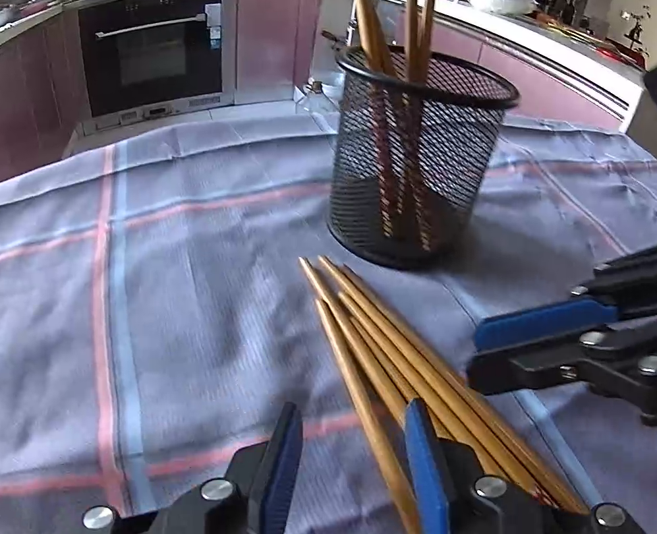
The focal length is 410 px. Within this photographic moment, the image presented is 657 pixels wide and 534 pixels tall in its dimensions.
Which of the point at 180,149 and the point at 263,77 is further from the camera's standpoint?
the point at 263,77

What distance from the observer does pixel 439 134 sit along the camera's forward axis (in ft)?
0.533

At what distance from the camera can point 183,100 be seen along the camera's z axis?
2.093m

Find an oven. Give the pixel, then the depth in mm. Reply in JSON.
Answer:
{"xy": [152, 48], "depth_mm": 1809}

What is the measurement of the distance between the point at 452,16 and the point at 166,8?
1568 mm

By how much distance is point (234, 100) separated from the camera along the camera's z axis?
2209mm

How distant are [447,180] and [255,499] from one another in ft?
0.514

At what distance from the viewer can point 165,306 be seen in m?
0.179

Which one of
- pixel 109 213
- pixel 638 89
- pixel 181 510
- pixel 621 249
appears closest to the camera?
pixel 181 510

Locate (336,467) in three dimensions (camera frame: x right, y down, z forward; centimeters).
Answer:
(0.2, 7.1, 13.2)

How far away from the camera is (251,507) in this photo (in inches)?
2.86

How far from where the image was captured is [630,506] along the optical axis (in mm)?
116

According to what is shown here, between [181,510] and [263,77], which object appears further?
[263,77]

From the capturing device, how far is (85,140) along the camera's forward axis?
1888 mm

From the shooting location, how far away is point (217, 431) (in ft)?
0.451

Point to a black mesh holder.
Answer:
[416,180]

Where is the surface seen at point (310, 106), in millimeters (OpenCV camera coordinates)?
(-85, -691, 1647)

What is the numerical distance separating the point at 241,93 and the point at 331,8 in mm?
797

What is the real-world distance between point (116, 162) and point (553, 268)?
0.309 metres

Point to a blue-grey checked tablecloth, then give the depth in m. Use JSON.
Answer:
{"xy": [86, 312], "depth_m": 0.172}
